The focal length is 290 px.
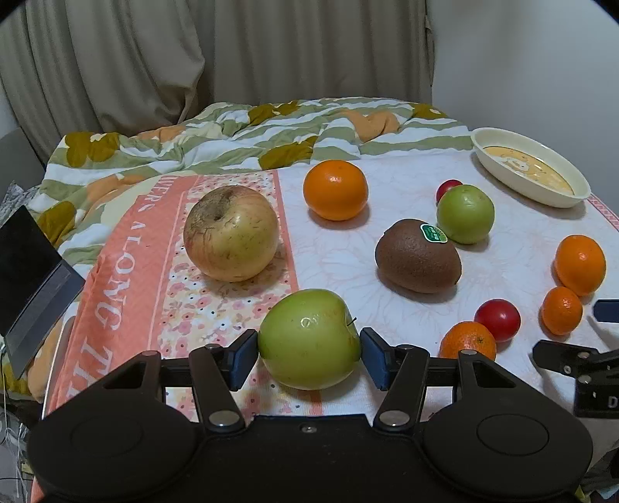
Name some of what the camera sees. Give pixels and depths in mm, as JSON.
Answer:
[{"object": "kiwi", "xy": [418, 255], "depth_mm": 180}, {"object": "green apple", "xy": [308, 339], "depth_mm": 129}]

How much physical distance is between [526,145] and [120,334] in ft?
1.957

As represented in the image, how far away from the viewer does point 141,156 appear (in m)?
0.780

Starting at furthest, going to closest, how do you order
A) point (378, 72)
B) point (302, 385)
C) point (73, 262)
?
point (378, 72)
point (73, 262)
point (302, 385)

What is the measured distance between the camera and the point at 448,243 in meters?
0.184

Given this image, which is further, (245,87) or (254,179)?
(245,87)

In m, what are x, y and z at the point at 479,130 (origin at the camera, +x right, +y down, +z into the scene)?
(0.253, -0.208, 0.344)

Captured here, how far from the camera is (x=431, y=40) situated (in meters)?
0.974

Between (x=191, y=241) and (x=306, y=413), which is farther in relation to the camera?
(x=191, y=241)

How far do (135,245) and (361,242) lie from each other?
0.217m

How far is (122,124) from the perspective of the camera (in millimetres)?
1007

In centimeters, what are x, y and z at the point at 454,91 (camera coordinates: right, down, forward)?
(66.4, -82.0, 102.5)

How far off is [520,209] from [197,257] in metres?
0.336

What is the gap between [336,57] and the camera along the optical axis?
1131 millimetres

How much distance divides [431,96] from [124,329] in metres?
1.591

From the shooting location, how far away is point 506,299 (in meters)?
0.189

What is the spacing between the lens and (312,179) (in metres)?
0.242

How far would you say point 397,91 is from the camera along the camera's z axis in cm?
130.7
